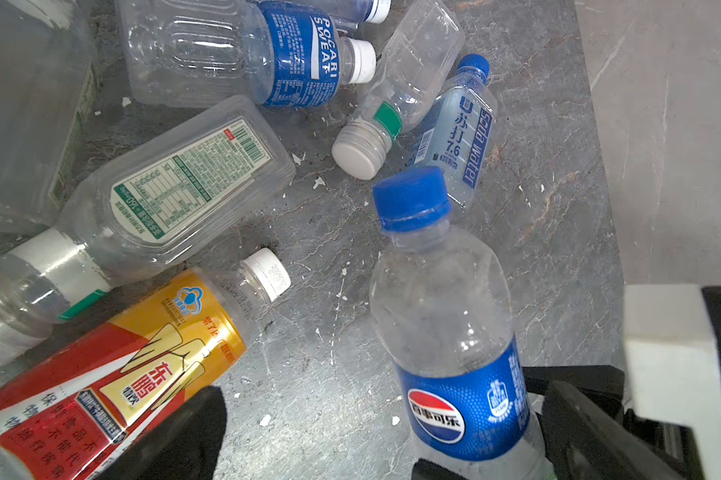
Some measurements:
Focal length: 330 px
From the hand's current position, the orange-red labelled bottle at [120, 378] is to the left.
The image puts the orange-red labelled bottle at [120, 378] at a depth of 15.0cm.
